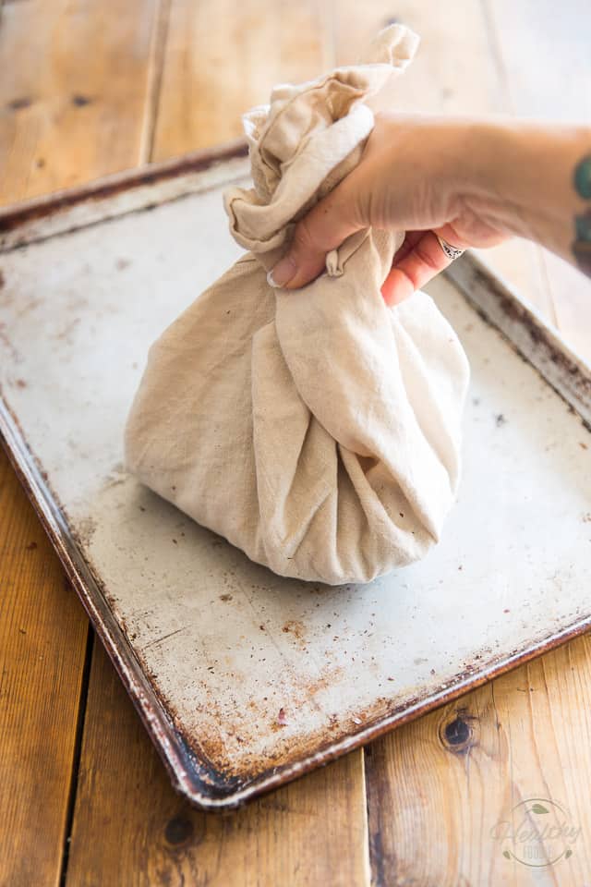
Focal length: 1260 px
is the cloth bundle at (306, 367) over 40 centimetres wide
Nope.
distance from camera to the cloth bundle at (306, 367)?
Estimated at 69.8 centimetres.
